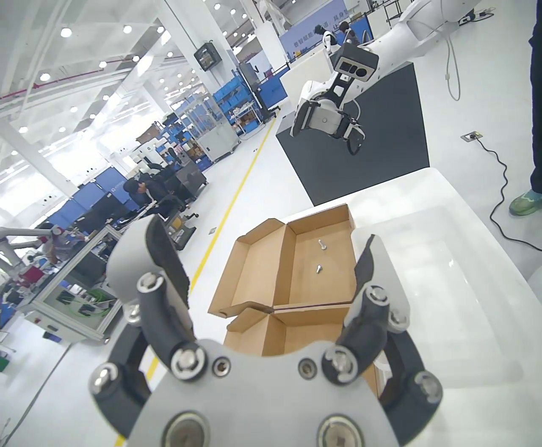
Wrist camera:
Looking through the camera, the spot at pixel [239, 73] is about 5.31 m away.
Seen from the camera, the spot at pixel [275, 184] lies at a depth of 2.86 m.
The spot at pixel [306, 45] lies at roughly 5.23 m from the camera.
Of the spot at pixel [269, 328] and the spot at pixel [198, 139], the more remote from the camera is the spot at pixel [198, 139].
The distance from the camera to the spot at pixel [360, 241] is 0.49 m.
